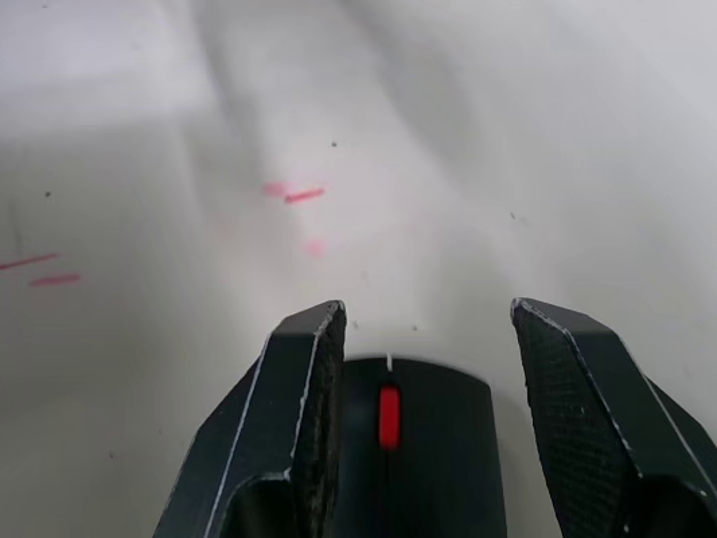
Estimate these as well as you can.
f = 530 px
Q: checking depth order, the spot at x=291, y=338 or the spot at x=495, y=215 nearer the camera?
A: the spot at x=291, y=338
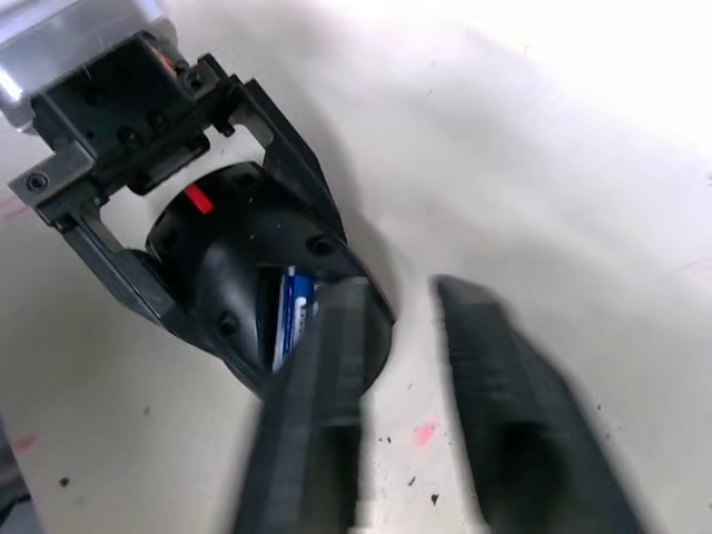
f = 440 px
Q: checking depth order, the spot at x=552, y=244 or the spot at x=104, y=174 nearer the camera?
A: the spot at x=104, y=174
